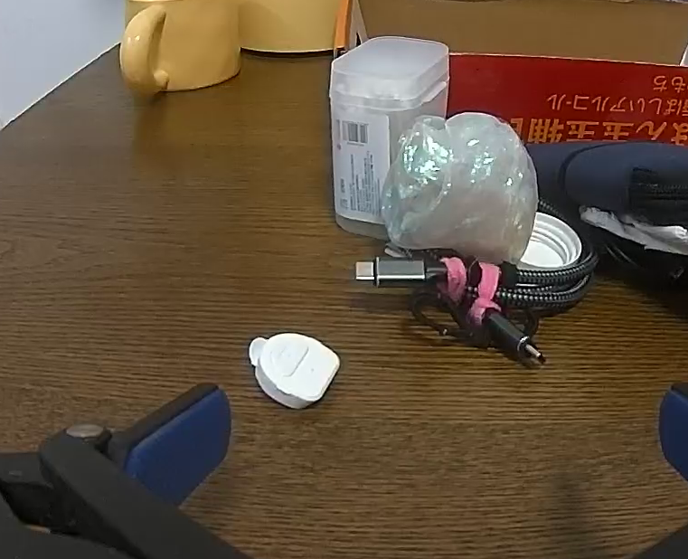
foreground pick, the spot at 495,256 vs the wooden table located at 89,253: the spot at 495,256
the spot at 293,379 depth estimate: 22.9cm
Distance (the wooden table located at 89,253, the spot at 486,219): 19.4cm
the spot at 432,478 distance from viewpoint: 20.7cm
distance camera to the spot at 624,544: 17.8cm
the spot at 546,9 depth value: 53.2cm
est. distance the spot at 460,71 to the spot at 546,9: 24.8cm
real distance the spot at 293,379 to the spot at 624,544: 12.0cm
